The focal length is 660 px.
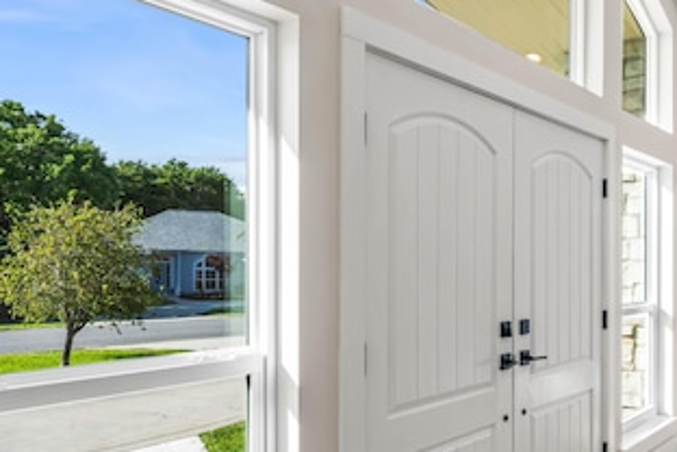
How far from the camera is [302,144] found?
1942 millimetres

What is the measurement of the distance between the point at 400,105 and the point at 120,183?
95cm

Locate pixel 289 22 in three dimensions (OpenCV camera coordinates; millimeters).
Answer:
(-121, -574, 1972)

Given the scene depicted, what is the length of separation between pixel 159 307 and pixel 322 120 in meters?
0.68

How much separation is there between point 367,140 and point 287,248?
0.47m

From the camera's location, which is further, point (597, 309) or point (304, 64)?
point (597, 309)

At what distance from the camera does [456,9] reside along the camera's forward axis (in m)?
2.64

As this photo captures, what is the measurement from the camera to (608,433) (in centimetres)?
325

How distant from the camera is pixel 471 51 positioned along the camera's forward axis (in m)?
2.52

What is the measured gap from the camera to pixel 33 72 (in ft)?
5.36

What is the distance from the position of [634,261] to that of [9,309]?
11.8ft

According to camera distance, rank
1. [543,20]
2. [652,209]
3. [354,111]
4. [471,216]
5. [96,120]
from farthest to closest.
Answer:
1. [652,209]
2. [543,20]
3. [471,216]
4. [354,111]
5. [96,120]

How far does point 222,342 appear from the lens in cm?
191

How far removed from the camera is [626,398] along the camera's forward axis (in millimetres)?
3881

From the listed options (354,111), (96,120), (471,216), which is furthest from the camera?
(471,216)

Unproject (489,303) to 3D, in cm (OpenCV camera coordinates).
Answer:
(61, 31, 259)

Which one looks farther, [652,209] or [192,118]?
[652,209]

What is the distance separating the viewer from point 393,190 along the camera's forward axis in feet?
7.35

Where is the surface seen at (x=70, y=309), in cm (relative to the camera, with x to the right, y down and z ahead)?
(-59, 20, 167)

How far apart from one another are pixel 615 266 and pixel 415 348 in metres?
1.61

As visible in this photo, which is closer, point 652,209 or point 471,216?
point 471,216

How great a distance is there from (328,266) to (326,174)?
0.88 feet

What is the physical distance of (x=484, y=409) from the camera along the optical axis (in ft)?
8.36
